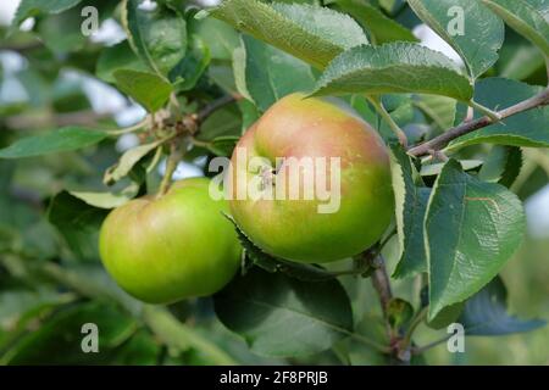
<question>Check whether the spot at <437, 229> lies at a greater depth than the spot at <154, 223>.</question>
<answer>no</answer>
<question>From this vantage point, how far off is the green leaf at pixel <393, 72>? In inches, please.</question>
<answer>21 inches</answer>
<question>What's farther from the viewpoint: the spot at <353, 171> or the spot at <167, 198>?</question>
<answer>the spot at <167, 198></answer>
<question>From the spot at <154, 223>, how far is the green leaf at pixel <393, 72>? In inches, please.</question>
<answer>7 inches</answer>
